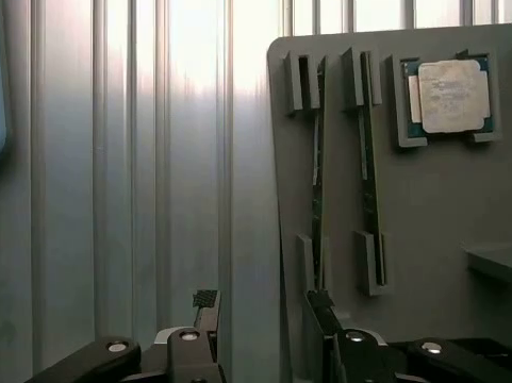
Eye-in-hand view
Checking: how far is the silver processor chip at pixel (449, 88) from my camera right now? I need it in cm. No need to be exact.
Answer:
The silver processor chip at pixel (449, 88) sits 25 centimeters from the camera.
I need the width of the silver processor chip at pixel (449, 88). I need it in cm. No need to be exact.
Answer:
Edge to edge, the silver processor chip at pixel (449, 88) spans 5 centimeters.
